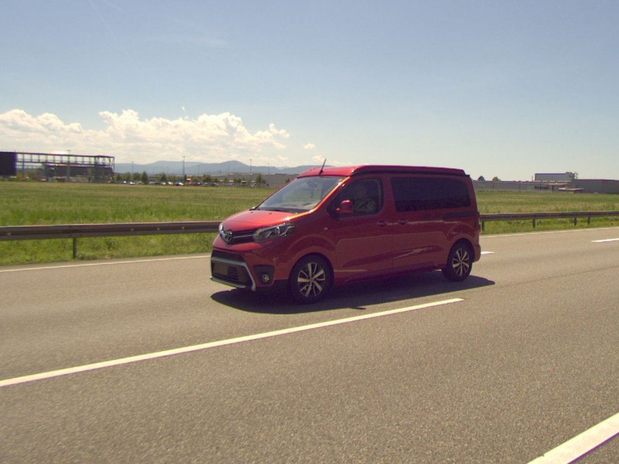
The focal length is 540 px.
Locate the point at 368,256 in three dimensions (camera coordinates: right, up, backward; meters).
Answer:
(0.91, -0.35, -8.21)

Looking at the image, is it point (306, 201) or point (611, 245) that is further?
point (611, 245)

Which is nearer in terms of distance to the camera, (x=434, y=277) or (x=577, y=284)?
(x=577, y=284)

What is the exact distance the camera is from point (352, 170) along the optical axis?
874 centimetres

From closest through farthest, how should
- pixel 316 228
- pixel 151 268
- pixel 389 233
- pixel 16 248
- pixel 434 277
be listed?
pixel 316 228 → pixel 389 233 → pixel 434 277 → pixel 151 268 → pixel 16 248

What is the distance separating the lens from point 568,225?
83.4 ft

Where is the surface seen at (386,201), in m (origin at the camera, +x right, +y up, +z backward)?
(1.27, 0.48, -8.80)

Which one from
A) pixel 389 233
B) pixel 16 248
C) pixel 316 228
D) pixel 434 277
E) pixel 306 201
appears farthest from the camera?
pixel 16 248

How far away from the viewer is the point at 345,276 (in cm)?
797

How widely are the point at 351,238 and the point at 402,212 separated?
3.66 feet

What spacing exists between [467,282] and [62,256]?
923cm

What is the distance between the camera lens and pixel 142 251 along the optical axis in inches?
560

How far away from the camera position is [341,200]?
8.04 meters

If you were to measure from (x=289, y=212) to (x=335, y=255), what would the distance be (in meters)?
0.98

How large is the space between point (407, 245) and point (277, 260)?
87.9 inches

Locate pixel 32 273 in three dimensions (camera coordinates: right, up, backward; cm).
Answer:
(-514, -73, -1078)

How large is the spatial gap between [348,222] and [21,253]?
9571 millimetres

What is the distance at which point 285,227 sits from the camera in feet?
25.8

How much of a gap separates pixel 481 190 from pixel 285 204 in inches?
145

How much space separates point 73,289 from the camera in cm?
893

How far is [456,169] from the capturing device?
31.6 ft

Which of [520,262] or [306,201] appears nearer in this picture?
[306,201]

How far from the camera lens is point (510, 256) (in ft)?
41.8
